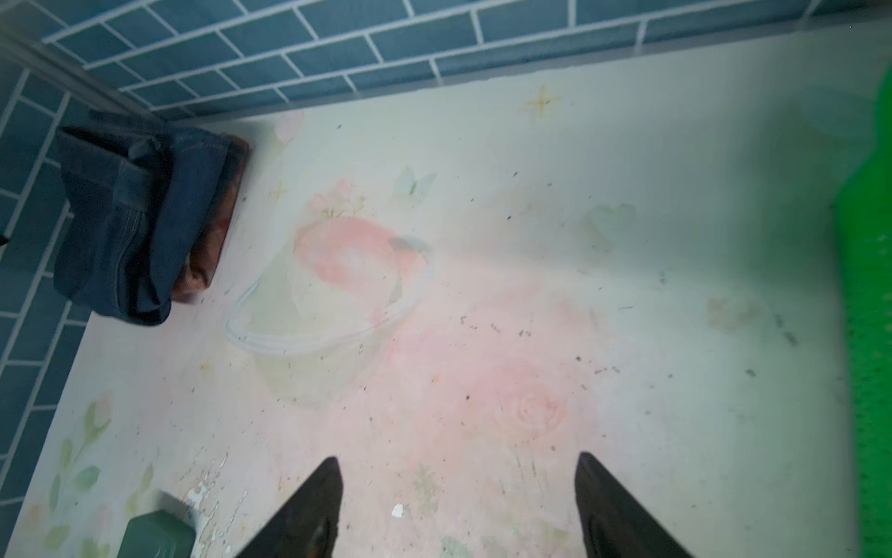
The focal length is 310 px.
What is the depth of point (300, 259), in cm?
36.4
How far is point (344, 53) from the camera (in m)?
0.374
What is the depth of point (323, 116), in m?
0.407
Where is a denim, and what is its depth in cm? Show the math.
Location: (147, 173)
Endpoints: (109, 316), (157, 120)
Apparent span = sqrt((157 - 109)**2 + (316 - 120)**2) = 202 px
Physical span ~ 24.3 cm
Distance = focal length * physical span / apparent span = 310 * 24.3 / 202 = 37.3 cm
